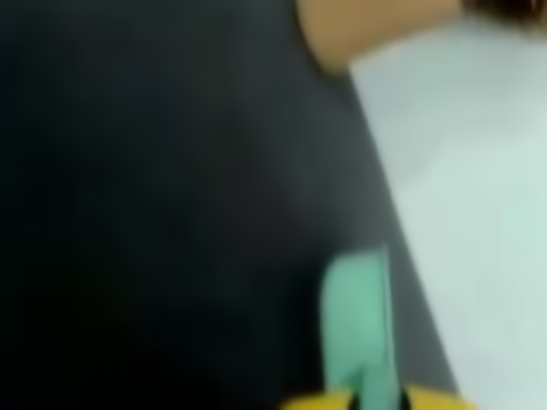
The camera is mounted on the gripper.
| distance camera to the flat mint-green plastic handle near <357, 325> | 5.8 in. |
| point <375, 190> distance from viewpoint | 16.5 in. |
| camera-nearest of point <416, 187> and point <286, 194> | Point <286, 194>. |
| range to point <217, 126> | 6.7 in. |
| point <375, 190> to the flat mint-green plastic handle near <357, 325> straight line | 11.6 in. |
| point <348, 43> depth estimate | 12.0 in. |
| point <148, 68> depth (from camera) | 5.3 in. |
